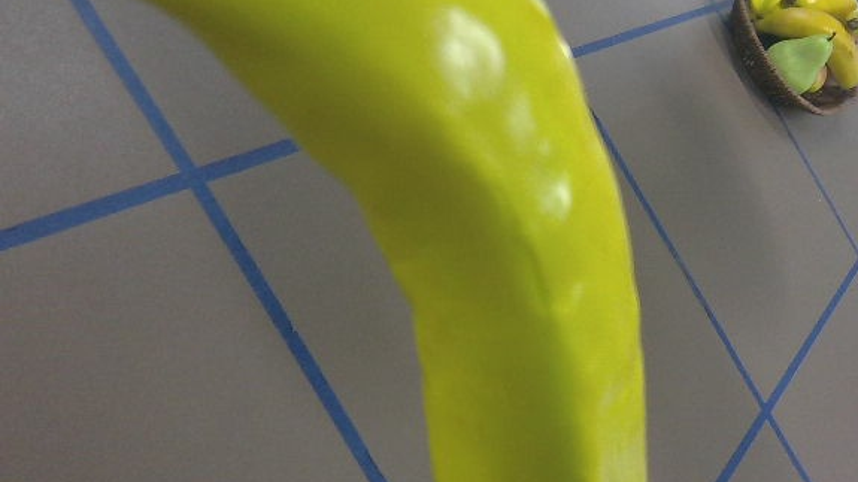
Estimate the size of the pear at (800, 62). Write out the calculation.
True size ~ 7.2 cm
Edges: (780, 72), (833, 46)
Size in the image = sqrt((833 - 780)**2 + (72 - 46)**2) = 59 px
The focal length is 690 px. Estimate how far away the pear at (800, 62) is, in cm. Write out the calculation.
Distance from the camera = focal length * true size / size in the image = 690 * 7.2 / 59 = 84.2 cm
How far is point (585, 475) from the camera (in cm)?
11.9
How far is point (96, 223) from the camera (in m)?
0.355
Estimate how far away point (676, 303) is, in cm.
64.5
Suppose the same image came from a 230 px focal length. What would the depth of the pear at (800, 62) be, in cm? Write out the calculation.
Distance from the camera = focal length * true size / size in the image = 230 * 7.2 / 59 = 28.1 cm
